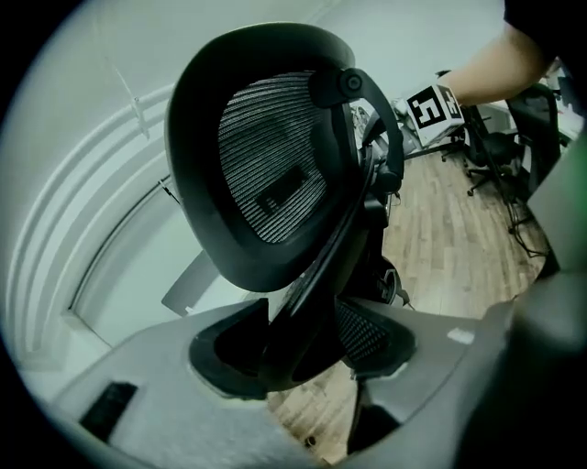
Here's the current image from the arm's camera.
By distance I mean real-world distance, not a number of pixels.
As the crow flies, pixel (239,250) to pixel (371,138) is 343 millimeters.
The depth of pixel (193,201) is 61 millimeters.
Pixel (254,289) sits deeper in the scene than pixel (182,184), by 36 millimeters.
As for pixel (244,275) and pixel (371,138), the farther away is pixel (371,138).
